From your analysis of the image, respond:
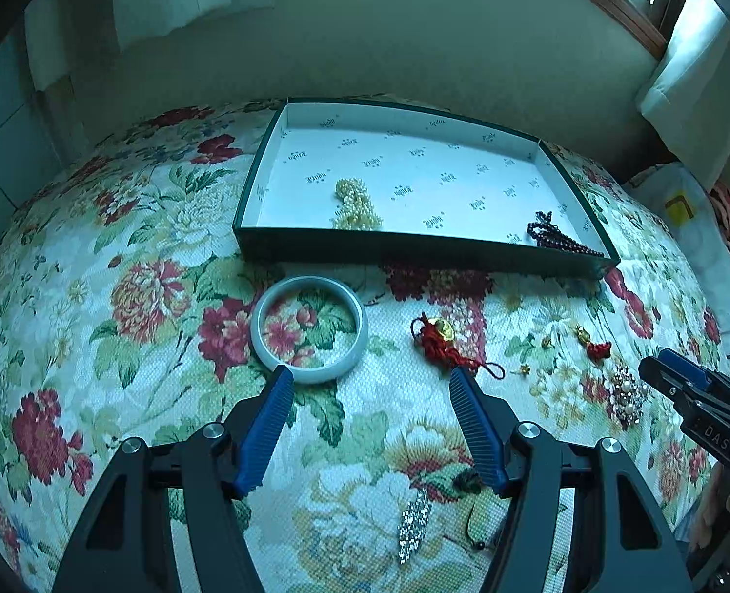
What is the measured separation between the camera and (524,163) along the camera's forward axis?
333 millimetres

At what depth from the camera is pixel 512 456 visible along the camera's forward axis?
66mm

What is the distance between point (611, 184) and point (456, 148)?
41.1cm

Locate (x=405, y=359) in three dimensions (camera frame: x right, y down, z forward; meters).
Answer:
(0.024, 0.038, 0.177)

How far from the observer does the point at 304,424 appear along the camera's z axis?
151 mm

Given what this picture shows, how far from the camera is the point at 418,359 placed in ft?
0.586

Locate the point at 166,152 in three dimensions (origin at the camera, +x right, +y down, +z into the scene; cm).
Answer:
(-25.5, -18.3, 29.0)

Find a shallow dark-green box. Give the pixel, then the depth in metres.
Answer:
[255, 190], 0.211 metres

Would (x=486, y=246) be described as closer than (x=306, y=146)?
Yes

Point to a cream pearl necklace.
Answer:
(355, 205)

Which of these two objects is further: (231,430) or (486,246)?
(486,246)

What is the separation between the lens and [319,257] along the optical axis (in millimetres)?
198

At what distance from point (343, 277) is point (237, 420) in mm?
134

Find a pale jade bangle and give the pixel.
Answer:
(310, 328)

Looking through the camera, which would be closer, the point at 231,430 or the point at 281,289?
the point at 231,430

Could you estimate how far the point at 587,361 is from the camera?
191 millimetres

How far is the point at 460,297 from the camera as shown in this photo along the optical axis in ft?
0.679

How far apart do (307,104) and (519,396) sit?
0.347 meters

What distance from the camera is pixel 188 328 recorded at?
0.552 feet

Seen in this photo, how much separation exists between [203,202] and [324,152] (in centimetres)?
12.8
